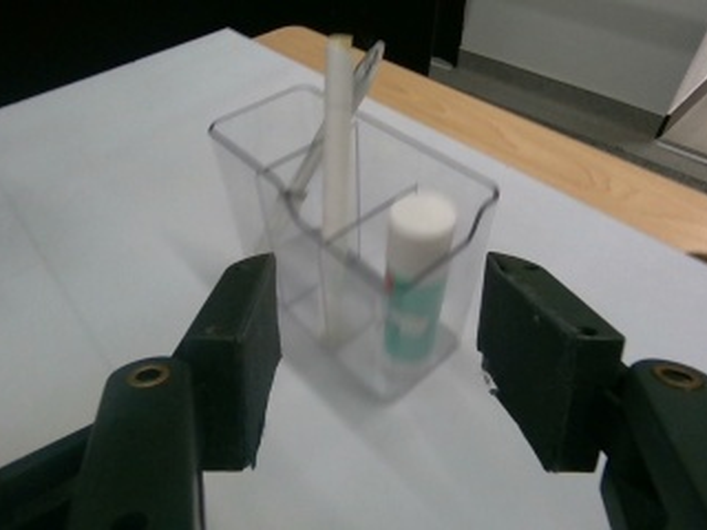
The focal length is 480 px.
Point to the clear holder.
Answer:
[356,248]

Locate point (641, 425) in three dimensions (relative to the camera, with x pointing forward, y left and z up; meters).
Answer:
(0.064, -0.038, -0.021)

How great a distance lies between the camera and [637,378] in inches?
2.69

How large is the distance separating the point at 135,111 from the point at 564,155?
1.267ft

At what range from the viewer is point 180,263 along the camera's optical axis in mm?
306

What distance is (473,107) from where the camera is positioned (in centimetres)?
46.6

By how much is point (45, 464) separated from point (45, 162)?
41.0 cm

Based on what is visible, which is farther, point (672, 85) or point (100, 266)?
point (672, 85)

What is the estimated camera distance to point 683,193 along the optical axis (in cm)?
36.9

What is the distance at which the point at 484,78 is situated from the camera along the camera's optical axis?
1779 millimetres

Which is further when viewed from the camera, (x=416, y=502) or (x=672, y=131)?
(x=672, y=131)

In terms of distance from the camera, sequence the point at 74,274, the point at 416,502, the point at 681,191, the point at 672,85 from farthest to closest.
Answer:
the point at 672,85, the point at 681,191, the point at 74,274, the point at 416,502

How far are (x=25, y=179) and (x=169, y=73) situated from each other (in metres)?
0.19

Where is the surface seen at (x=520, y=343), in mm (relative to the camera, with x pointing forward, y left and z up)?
(86, -30, -14)

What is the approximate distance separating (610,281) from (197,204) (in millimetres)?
276

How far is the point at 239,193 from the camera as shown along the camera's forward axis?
0.770 ft

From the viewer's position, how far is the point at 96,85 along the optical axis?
0.48 metres

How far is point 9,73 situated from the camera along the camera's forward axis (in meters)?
0.75
